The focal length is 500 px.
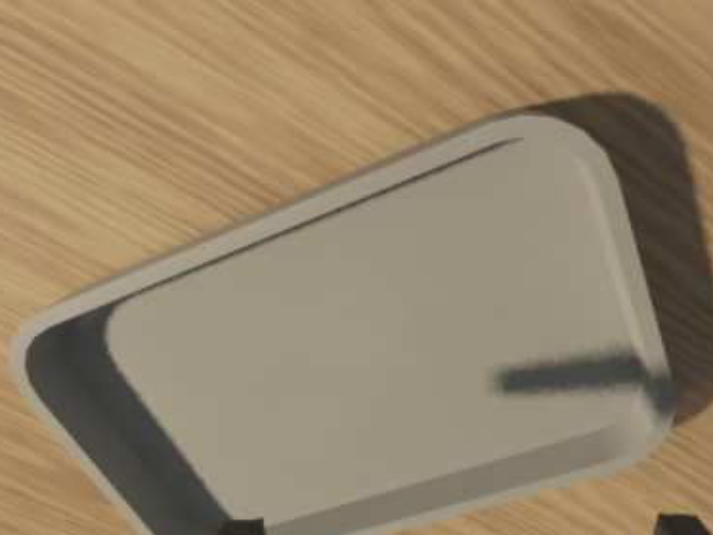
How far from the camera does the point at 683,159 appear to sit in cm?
11.1

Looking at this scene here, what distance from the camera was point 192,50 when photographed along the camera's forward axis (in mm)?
120

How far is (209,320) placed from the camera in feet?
0.470

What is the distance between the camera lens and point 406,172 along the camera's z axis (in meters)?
0.107

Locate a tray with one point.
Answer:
(366, 350)

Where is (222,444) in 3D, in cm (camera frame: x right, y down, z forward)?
(-4.0, 5.4, 16.0)

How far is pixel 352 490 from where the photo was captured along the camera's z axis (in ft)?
0.524

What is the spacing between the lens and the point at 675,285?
0.401ft

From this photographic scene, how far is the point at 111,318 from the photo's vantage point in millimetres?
148

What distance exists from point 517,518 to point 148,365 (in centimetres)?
12.5

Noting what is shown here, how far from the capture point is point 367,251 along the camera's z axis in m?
0.129

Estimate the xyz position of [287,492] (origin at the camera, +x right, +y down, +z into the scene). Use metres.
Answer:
(-0.021, 0.072, 0.164)

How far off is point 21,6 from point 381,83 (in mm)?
81
